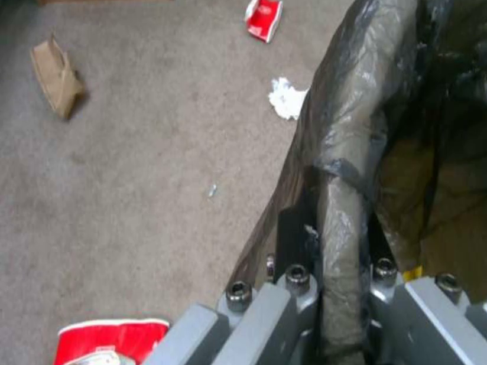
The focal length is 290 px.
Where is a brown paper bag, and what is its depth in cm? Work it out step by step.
Location: (59, 84)
Edge pixels: (41, 86), (72, 69)
Size in pixels = √((72 − 41)² + (86 − 69)²) = 35 px
Actual size ≈ 7.8 cm
Distance = focal length × actual size / size in pixels = 290 × 7.8 / 35 = 64.6 cm
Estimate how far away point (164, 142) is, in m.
0.652
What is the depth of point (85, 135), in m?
0.657
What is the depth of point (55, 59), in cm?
70.7
